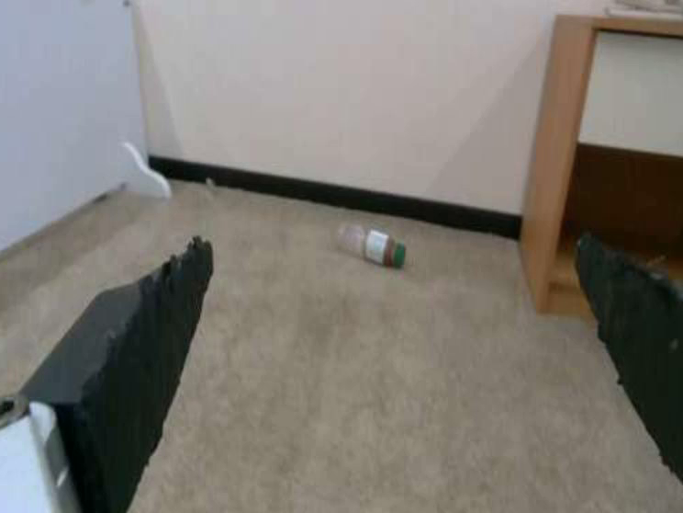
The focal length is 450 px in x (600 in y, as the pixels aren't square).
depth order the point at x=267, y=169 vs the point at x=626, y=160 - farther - The point at x=267, y=169
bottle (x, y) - x=372, y=245
